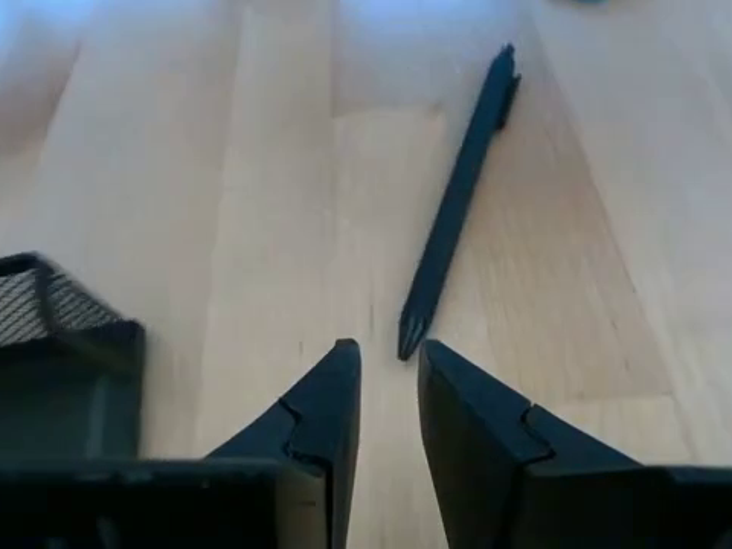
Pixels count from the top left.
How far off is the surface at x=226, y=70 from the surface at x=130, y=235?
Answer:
Around 10.2 centimeters.
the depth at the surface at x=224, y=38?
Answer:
Approximately 25.9 centimeters.
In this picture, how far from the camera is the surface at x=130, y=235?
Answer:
Looks like 19.8 centimeters.
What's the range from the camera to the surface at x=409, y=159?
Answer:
It's about 19.8 centimeters away.
